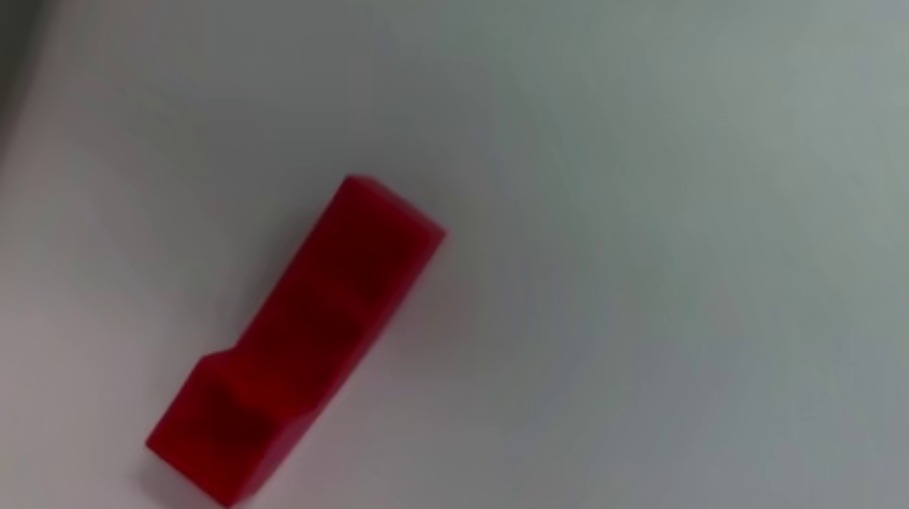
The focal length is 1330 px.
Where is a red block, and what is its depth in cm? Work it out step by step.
Position in the image: (251, 398)
Opposite edges: (189, 477), (405, 203)
Span in pixels = √((405 - 189)² + (477 - 203)²) = 349 px
Physical span ≈ 4.9 cm
Depth = focal length × physical span / span in pixels = 1330 × 4.9 / 349 = 18.7 cm
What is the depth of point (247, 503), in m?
0.195
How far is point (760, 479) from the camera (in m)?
0.197
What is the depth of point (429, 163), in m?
0.208
